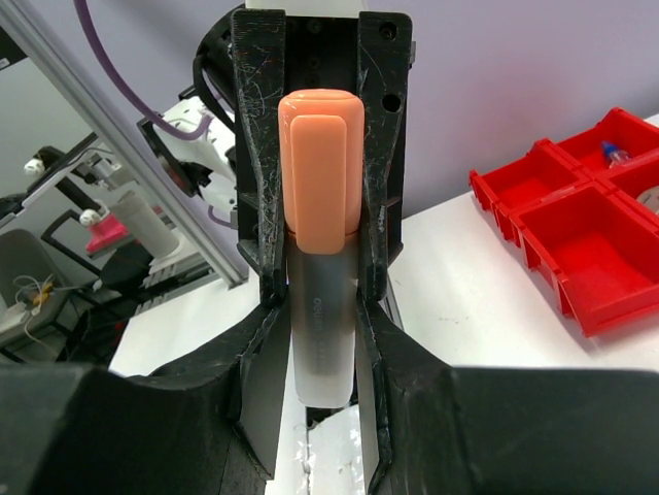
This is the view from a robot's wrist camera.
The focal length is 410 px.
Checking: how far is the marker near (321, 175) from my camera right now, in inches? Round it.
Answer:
4 inches
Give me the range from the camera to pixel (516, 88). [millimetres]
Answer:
696 millimetres
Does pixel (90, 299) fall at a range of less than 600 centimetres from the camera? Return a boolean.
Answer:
true
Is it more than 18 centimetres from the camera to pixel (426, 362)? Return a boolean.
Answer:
false
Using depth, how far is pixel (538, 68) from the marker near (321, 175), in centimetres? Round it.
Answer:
72 centimetres
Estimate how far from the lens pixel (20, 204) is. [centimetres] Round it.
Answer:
70 centimetres
